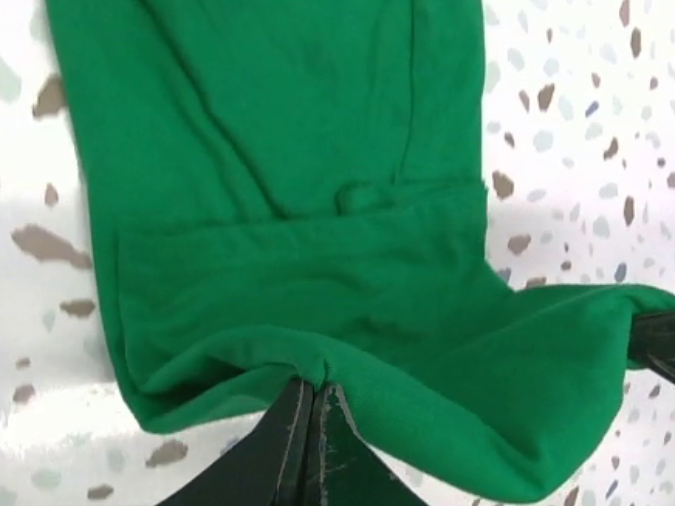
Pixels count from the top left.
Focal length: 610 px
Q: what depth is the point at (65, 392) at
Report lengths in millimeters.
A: 245 millimeters.
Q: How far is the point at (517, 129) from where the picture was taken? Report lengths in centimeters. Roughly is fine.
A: 37 centimeters.
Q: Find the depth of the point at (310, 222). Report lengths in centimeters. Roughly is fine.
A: 29 centimeters.
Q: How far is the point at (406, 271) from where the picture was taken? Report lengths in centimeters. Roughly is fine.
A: 32 centimeters.
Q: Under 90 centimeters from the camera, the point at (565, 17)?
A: Yes.
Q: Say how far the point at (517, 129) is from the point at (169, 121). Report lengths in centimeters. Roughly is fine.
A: 22 centimeters.
